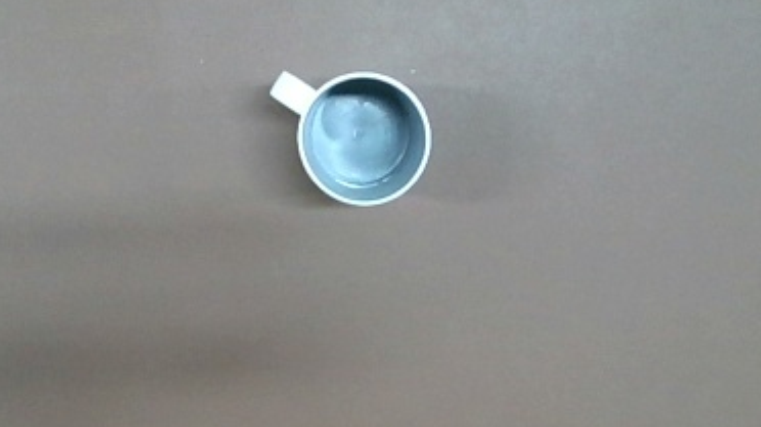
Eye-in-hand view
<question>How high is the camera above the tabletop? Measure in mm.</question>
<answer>Around 599 mm</answer>
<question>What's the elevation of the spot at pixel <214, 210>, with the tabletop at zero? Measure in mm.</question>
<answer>Around 0 mm</answer>
